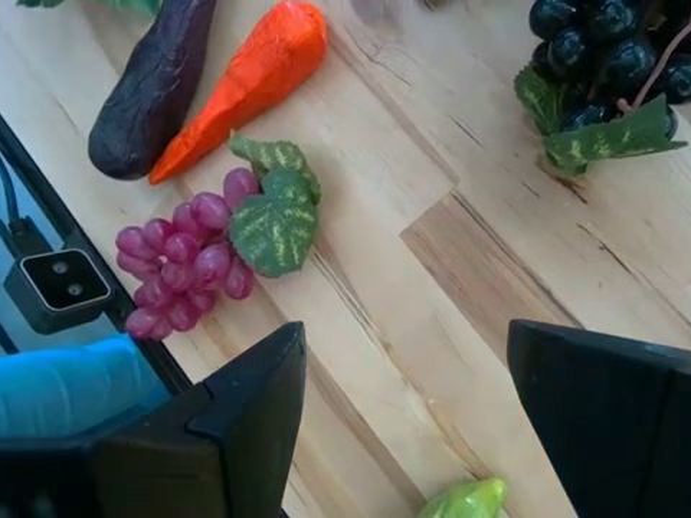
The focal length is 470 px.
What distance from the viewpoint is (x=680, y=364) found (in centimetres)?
6.1

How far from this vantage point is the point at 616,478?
0.07 meters

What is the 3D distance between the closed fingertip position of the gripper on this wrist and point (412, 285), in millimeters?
146

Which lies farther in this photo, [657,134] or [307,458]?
[307,458]

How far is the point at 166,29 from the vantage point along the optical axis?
0.26 metres

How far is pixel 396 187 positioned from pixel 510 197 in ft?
0.19

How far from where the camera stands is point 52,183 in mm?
352

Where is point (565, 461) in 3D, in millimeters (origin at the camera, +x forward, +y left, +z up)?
(81, -39, -36)

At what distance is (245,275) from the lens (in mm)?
249

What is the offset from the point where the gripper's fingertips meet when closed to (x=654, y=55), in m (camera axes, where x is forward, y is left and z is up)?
(0.045, -0.090, 0.089)

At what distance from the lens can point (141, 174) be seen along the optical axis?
0.29 meters

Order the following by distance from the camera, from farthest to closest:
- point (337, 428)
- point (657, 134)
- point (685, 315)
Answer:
point (337, 428)
point (685, 315)
point (657, 134)

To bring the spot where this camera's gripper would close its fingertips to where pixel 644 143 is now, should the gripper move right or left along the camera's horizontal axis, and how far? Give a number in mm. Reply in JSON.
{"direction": "right", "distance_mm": 91}

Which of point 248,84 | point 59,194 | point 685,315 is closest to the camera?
point 685,315

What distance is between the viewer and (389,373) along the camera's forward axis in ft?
0.87

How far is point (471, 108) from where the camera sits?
227mm

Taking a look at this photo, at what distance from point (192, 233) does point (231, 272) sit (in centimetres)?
2.8

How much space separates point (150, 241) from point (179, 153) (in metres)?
0.06

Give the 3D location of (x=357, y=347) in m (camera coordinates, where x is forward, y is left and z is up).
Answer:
(0.271, -0.008, -0.051)

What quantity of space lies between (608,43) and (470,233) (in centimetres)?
10.3

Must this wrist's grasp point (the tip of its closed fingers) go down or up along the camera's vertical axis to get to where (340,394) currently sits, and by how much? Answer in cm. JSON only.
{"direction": "down", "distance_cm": 6.3}

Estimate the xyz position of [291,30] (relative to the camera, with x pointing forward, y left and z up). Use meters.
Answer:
(0.226, 0.026, 0.110)

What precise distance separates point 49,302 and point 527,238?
283 millimetres

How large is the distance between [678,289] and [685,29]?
0.369ft

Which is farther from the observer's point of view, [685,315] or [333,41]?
[333,41]

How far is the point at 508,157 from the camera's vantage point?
0.22 m

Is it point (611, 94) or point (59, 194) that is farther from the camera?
point (59, 194)
